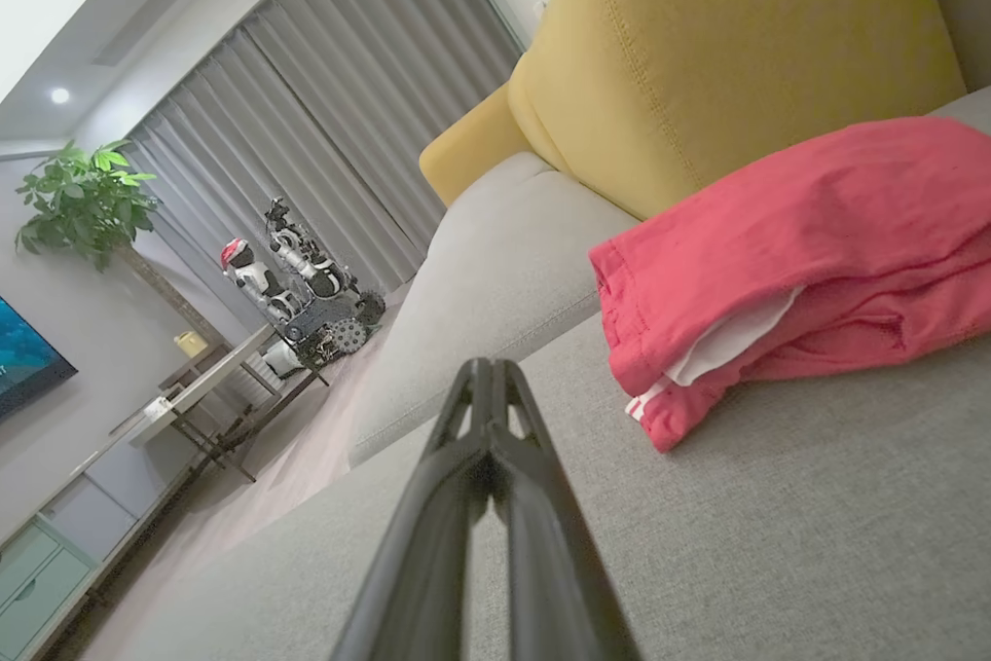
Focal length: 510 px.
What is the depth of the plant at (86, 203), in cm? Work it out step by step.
Real size: about 65.1 cm
Opposite edges: (85, 260), (87, 152)
Size in pixels = sqrt((87 - 85)^2 + (260 - 152)^2) = 108 px
Depth = focal length * real size / size in pixels = 510 * 65.1 / 108 = 307.4 cm
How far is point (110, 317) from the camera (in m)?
2.990
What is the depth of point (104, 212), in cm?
297.4
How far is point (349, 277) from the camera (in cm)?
324.8
